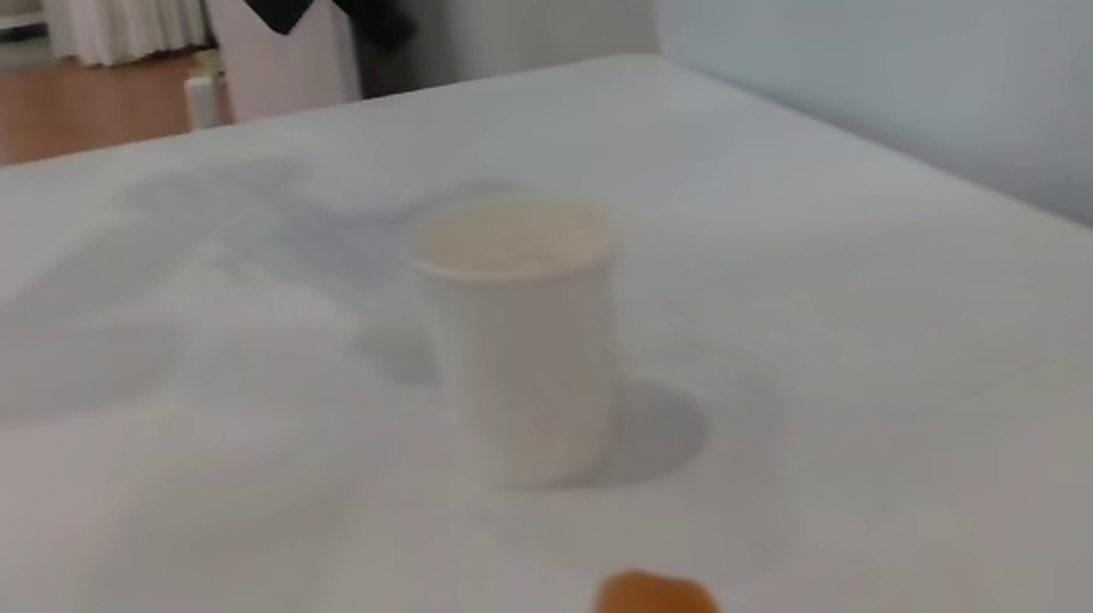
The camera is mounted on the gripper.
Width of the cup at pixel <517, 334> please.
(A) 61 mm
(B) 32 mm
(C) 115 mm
A
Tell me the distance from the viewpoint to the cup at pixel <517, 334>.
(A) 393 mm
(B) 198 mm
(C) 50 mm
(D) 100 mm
A
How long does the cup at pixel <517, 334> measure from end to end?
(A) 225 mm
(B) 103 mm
B
